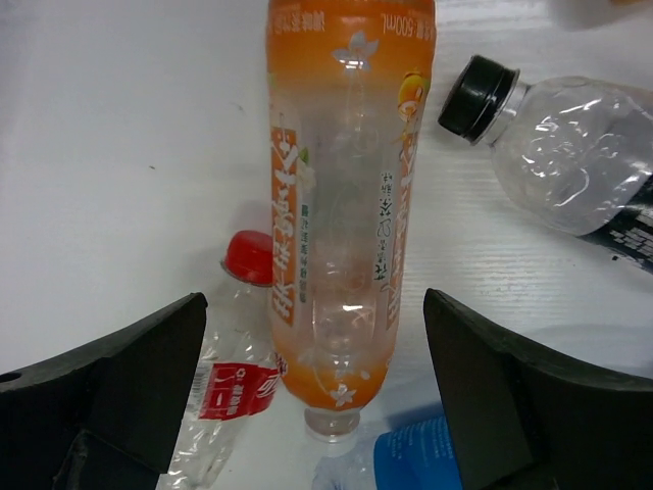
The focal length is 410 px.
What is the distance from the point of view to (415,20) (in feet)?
0.454

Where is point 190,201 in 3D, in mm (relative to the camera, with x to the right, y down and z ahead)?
(-80, -27, 232)

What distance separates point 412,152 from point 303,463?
23.6cm

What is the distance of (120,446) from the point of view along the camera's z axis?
8.8 cm

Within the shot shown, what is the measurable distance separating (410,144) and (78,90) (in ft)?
0.616

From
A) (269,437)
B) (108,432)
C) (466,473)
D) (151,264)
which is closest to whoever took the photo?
(108,432)

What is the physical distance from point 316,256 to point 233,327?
2.90 inches

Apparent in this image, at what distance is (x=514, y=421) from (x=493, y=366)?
13 millimetres

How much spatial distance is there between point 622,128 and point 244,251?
0.169 meters

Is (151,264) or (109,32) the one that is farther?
(151,264)

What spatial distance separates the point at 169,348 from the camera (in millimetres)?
115

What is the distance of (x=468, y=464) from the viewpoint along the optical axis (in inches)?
4.12

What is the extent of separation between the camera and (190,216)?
0.771 feet

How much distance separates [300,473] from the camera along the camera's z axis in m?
0.291

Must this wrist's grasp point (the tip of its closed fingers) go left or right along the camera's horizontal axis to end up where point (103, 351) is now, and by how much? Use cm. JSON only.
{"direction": "left", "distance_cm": 4.6}

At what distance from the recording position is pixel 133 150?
8.95 inches

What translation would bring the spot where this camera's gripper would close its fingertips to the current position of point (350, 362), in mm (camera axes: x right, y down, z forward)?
(15, 31, 27)

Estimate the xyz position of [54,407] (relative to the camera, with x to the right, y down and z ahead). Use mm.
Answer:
(-46, 27, 68)

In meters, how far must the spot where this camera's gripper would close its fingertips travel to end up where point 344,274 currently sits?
0.021

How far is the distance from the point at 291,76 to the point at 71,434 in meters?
0.128

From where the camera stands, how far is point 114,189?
237 millimetres

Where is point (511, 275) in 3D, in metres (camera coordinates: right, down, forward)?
(0.099, 0.015, 0.217)

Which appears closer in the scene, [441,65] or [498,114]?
[498,114]

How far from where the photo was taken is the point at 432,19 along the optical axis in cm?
14.7

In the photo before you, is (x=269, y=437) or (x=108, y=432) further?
(x=269, y=437)

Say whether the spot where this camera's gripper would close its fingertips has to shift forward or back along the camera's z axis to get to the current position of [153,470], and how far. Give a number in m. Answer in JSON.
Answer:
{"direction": "back", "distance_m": 0.045}

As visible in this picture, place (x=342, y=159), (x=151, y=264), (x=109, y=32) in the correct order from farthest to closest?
1. (x=151, y=264)
2. (x=109, y=32)
3. (x=342, y=159)
